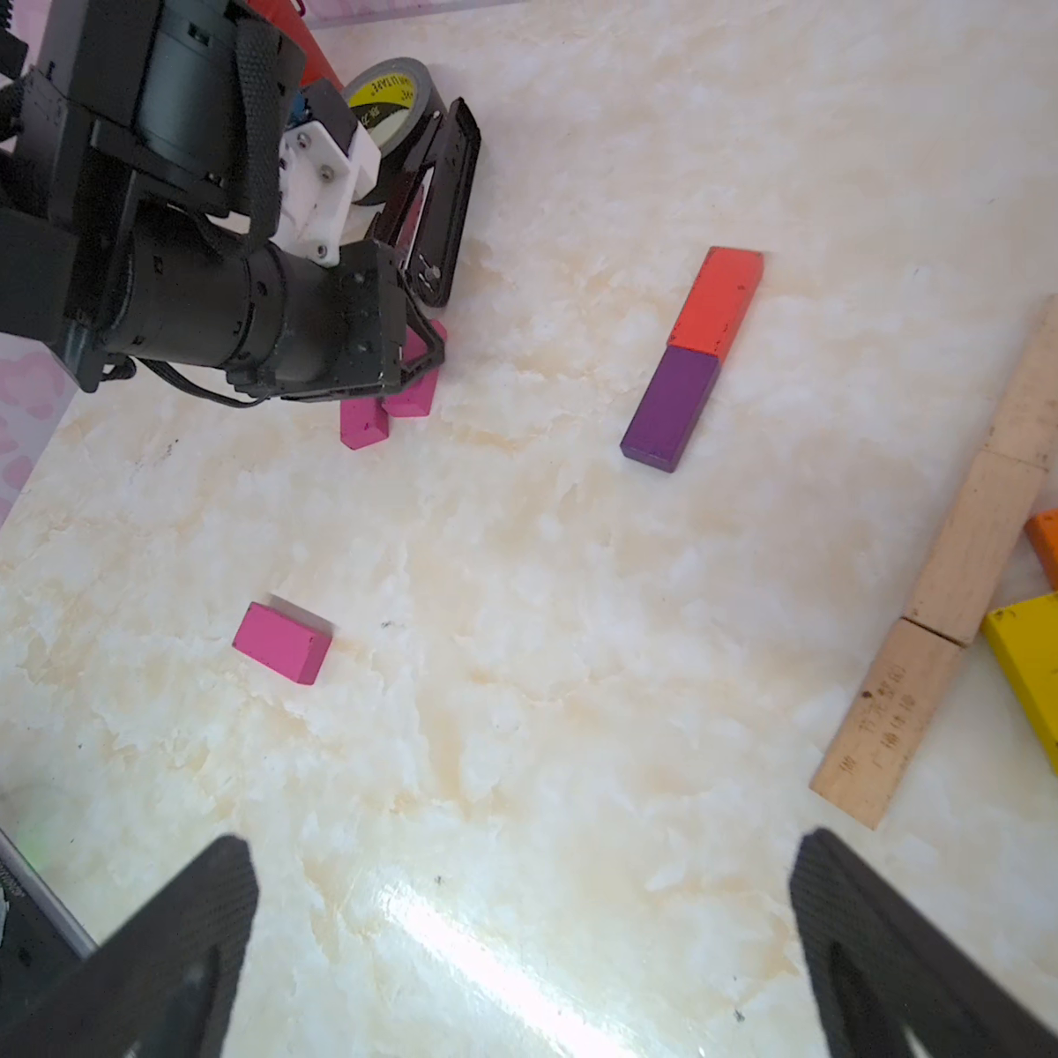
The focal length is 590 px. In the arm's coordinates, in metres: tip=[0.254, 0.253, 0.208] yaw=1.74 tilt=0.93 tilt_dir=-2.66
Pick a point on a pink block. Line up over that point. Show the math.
Pink block: at (274, 641)
Where the gripper would land: (683, 832)
Error right in the picture ~ -0.229 m
Error up in the picture ~ 0.093 m
Picture right, in the arm's axes = (cos(yaw), sin(yaw)) = (cos(1.74), sin(1.74)) = (-0.168, 0.986)
Picture up, in the arm's axes = (-sin(yaw), cos(yaw)) = (-0.986, -0.168)
Move = error right * picture right + error up * picture up = -0.229 * (-0.168, 0.986) + 0.093 * (-0.986, -0.168) = (-0.053, -0.241) m
New position = tip + move = (0.254, 0.253) + (-0.053, -0.241) = (0.201, 0.012) m
Distance to move = sqrt((-0.053)**2 + (-0.241)**2) = 0.247 m
Lined up already (within 0.02 m)? 0.247 >= 0.02, so no
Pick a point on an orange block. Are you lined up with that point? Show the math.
Orange block: at (709, 321)
Where the gripper would land: (683, 832)
Error right in the picture ~ 0.041 m
Error up in the picture ~ 0.232 m
Picture right, in the arm's axes = (cos(yaw), sin(yaw)) = (cos(1.74), sin(1.74)) = (-0.168, 0.986)
Picture up, in the arm's axes = (-sin(yaw), cos(yaw)) = (-0.986, -0.168)
Move = error right * picture right + error up * picture up = 0.041 * (-0.168, 0.986) + 0.232 * (-0.986, -0.168) = (-0.236, 0.001) m
New position = tip + move = (0.254, 0.253) + (-0.236, 0.001) = (0.018, 0.254) m
Distance to move = sqrt((-0.236)**2 + 0.001**2) = 0.236 m
Lined up (within 0.02 m)? 0.236 >= 0.02, so no
